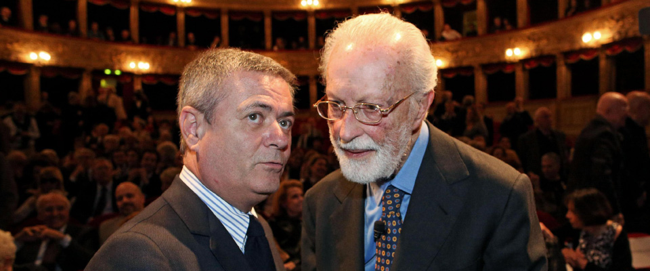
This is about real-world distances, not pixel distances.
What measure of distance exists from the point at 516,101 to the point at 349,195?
8.67m

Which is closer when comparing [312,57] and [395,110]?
[395,110]

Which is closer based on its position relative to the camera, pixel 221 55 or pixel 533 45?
pixel 221 55

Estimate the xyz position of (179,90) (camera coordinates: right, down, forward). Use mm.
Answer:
(-454, -141, 1474)

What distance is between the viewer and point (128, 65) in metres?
17.7

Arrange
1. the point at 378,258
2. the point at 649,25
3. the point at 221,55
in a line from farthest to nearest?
the point at 649,25, the point at 378,258, the point at 221,55

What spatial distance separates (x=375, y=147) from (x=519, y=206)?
0.50 meters

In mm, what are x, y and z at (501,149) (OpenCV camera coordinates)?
(1949, 153, 5207)

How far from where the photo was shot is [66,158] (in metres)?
7.66

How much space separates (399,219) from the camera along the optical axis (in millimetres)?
1656

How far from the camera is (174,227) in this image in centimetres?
125

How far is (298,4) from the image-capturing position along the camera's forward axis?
66.9ft

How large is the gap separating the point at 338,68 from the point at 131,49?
1795 cm

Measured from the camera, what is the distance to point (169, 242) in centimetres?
119

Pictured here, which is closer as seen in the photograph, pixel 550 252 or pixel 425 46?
pixel 425 46

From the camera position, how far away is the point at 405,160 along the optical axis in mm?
1706

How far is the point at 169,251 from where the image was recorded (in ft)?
3.84

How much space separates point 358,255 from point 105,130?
9.29m

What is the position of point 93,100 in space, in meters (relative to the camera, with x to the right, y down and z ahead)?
(-5.23, -0.79, 10.65)

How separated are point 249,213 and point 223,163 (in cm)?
26

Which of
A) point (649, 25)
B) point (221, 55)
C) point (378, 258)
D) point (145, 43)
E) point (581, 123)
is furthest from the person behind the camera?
point (145, 43)

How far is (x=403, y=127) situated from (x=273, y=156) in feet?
1.55

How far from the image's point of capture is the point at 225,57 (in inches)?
55.1
